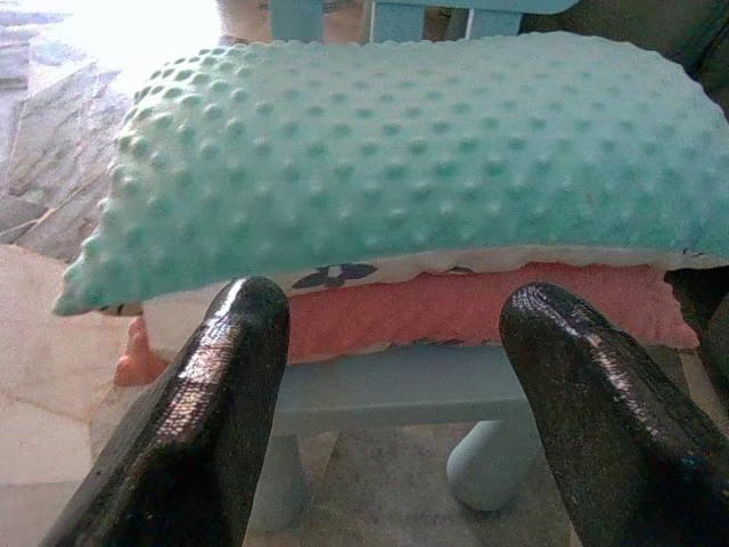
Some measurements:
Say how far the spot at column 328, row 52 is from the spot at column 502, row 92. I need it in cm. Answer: Just about 12.7 cm.
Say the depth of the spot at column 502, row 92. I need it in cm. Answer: About 27.5 cm from the camera.
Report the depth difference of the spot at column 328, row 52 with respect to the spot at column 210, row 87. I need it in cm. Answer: Approximately 5.0 cm.
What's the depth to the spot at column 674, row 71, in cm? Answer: The depth is 31.8 cm.
